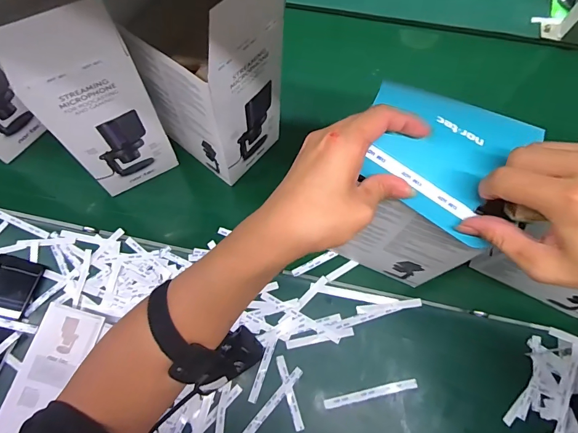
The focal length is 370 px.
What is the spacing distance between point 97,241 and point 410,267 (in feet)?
1.425

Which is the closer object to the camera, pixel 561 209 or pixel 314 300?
pixel 561 209

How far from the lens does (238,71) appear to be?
38.4 centimetres

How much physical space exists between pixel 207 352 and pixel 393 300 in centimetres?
29.4

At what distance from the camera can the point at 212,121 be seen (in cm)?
41.6

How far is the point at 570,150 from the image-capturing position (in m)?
0.255

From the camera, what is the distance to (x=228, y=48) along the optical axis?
1.133 ft

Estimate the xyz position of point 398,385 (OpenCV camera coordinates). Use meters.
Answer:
(0.137, 0.215, 0.480)

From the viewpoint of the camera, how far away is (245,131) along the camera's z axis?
48.5 cm

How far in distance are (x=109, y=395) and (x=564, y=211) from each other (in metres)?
0.357

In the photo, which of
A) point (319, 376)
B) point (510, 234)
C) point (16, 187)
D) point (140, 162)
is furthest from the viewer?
point (16, 187)

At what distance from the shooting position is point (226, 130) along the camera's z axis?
1.467 ft

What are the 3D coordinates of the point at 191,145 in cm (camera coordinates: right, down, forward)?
(-14.9, -10.8, 54.8)

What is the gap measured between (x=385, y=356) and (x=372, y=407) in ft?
0.208

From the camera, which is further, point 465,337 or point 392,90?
point 465,337

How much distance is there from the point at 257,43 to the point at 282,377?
397mm

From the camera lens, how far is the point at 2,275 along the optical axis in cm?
49.8

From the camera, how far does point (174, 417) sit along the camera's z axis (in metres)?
0.452

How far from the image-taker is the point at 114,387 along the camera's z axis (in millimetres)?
297

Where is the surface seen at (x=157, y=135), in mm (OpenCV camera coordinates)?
(-183, -113, 500)

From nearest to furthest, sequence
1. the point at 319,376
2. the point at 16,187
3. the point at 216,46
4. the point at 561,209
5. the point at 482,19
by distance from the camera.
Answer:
the point at 561,209, the point at 216,46, the point at 319,376, the point at 16,187, the point at 482,19

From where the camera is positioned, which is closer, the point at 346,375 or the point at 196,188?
the point at 346,375

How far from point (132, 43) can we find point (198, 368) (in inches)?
13.29
